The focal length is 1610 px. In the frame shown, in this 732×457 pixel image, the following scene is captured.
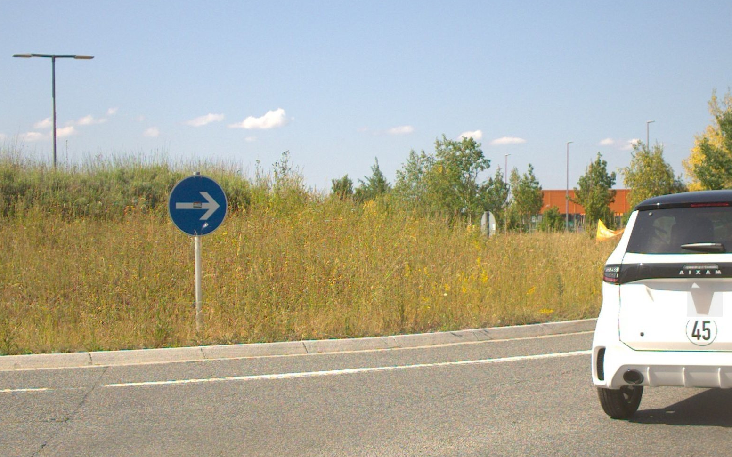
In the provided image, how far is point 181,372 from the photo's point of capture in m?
13.3

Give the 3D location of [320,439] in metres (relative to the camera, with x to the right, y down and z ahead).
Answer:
(-0.28, 1.28, 9.81)

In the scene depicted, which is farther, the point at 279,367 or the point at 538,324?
the point at 538,324

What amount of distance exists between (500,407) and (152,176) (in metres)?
12.6

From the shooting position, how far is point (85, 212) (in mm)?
21471

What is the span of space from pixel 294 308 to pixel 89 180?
5.71m

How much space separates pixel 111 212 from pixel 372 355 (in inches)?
310

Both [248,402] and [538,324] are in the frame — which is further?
[538,324]

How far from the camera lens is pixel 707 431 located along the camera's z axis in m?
9.99

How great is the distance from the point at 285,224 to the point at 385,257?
280cm

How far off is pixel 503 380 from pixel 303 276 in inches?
234

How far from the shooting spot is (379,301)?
57.1 feet

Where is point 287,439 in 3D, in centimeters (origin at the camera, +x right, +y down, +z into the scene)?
(-48, 128, 980)

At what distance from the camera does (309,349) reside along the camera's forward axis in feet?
48.0

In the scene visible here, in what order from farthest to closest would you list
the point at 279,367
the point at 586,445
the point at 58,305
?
the point at 58,305 > the point at 279,367 > the point at 586,445

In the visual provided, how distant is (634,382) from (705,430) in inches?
26.2

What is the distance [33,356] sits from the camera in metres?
13.9

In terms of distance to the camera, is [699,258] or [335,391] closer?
[699,258]

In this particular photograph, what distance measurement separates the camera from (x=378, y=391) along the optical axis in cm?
1204

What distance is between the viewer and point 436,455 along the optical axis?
9.14 metres

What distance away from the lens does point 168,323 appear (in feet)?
48.8

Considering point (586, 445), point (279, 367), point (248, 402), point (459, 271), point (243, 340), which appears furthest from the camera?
point (459, 271)

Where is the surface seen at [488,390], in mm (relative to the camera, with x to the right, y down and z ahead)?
(910, 1202, 12043)
